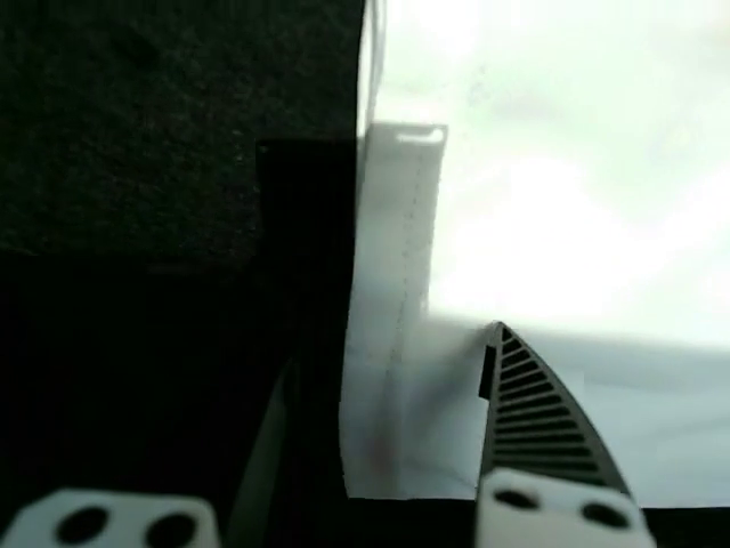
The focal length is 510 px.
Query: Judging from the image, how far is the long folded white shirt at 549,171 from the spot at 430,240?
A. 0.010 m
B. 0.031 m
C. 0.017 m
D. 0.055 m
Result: B
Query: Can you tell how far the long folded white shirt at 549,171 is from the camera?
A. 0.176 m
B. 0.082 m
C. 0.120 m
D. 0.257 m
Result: C
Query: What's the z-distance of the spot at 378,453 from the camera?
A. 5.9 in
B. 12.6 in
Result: A
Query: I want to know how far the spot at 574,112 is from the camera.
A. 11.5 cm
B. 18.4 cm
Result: A
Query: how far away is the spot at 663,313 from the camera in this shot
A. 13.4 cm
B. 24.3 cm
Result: A
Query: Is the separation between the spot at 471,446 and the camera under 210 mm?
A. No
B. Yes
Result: B
